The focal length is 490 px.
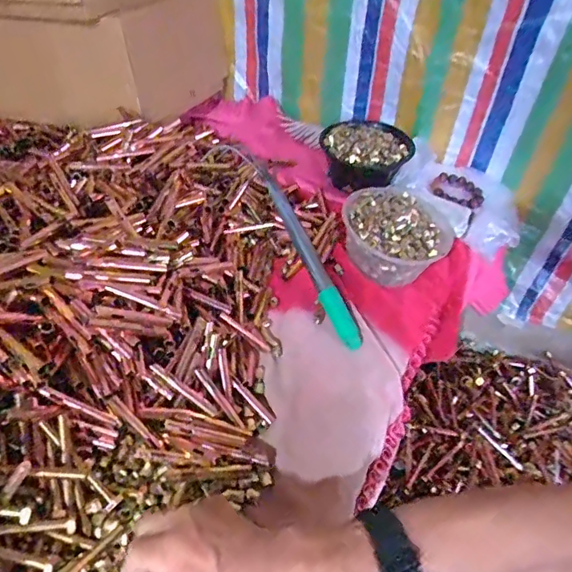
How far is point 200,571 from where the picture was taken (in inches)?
13.74

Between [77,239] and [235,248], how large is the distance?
0.724 ft

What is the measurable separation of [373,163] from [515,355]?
26.16 inches

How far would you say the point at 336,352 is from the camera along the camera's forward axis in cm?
62.2

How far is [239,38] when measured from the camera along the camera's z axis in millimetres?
987

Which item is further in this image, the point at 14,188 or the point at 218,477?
the point at 14,188

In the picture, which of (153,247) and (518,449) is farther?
(518,449)

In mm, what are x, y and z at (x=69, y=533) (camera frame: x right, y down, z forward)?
(-182, 207, 411)

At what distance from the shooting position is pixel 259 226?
2.430 ft

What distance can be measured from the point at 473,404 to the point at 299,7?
2.750 feet

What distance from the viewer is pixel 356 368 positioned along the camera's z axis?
61.4cm

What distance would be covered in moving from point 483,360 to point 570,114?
2.014 ft

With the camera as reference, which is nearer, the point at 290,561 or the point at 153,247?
the point at 290,561

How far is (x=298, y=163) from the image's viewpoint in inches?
34.78

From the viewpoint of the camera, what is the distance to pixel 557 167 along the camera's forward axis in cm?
77.7

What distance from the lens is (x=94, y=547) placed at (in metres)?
0.421

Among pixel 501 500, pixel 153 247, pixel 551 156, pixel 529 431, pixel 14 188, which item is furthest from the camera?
pixel 529 431

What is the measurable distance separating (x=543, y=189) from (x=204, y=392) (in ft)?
2.314

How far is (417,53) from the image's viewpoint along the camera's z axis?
2.672 ft

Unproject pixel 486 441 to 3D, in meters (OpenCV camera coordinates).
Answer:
(0.392, 0.304, 0.959)

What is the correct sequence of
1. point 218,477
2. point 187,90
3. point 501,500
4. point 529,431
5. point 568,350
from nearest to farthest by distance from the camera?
point 501,500, point 218,477, point 187,90, point 529,431, point 568,350

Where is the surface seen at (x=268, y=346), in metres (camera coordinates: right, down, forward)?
(-0.022, 0.076, 0.615)

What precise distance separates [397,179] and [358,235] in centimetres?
25.1
